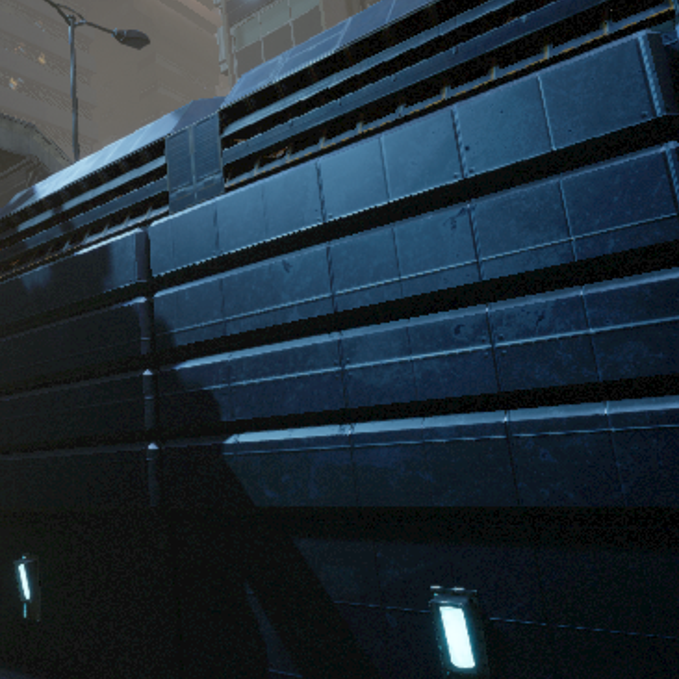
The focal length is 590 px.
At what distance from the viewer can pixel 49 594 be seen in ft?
28.2

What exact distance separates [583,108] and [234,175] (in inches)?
170

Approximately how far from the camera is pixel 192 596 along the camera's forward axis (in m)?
7.13

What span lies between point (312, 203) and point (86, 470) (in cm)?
482

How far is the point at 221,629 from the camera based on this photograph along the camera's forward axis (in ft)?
22.6

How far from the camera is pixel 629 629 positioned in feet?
15.8

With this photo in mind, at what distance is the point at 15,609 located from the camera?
8999 millimetres

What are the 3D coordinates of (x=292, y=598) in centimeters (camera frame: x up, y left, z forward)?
(-268, 52, 640)

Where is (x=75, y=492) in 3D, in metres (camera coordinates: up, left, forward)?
(-2.08, 3.64, 8.04)

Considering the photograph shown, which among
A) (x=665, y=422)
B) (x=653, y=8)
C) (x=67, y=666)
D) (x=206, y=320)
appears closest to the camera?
(x=665, y=422)

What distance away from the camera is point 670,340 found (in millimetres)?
4509

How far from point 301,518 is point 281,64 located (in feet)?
18.4

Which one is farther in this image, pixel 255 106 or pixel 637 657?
pixel 255 106

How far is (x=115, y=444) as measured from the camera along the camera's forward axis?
796cm

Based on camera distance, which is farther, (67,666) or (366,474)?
(67,666)

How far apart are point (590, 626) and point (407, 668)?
1.72 metres

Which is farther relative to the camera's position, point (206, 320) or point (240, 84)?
point (240, 84)

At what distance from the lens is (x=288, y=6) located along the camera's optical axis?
27979 millimetres

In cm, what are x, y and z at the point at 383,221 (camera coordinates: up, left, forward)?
(120, -42, 598)

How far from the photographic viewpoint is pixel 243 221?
262 inches

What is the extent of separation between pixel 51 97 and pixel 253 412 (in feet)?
150

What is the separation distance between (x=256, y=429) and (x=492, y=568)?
9.13 feet

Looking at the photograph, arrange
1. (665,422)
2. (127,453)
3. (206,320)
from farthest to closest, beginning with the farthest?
(127,453) > (206,320) > (665,422)
